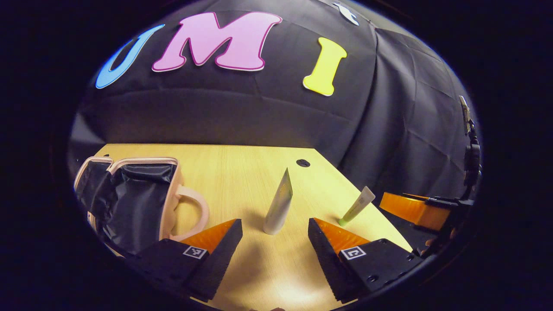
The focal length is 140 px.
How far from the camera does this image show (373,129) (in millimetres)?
576

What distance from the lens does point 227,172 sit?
38.7 centimetres

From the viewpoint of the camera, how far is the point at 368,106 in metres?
0.561

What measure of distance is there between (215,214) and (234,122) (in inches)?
13.60

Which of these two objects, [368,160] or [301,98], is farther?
[368,160]

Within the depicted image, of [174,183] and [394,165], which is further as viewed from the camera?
[394,165]

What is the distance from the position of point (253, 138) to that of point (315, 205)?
0.352 m

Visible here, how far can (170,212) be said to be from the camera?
6.72 inches

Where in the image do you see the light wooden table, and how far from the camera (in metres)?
(242,172), 0.401 metres

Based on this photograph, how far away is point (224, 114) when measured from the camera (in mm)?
421

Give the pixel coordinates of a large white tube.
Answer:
[279,204]

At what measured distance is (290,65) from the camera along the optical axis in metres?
0.361

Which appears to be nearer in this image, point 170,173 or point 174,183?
point 174,183

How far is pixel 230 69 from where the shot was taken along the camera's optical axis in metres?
0.320

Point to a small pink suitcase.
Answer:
(129, 198)

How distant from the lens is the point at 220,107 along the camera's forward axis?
0.399 meters

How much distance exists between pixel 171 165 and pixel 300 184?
14.40 inches

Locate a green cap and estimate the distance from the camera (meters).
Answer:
(343, 222), 0.272 meters

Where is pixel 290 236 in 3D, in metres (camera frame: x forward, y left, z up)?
(0.240, -0.030, -0.181)

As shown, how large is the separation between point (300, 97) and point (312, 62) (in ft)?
0.554

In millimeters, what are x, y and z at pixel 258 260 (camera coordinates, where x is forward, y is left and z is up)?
(177, 31, -203)
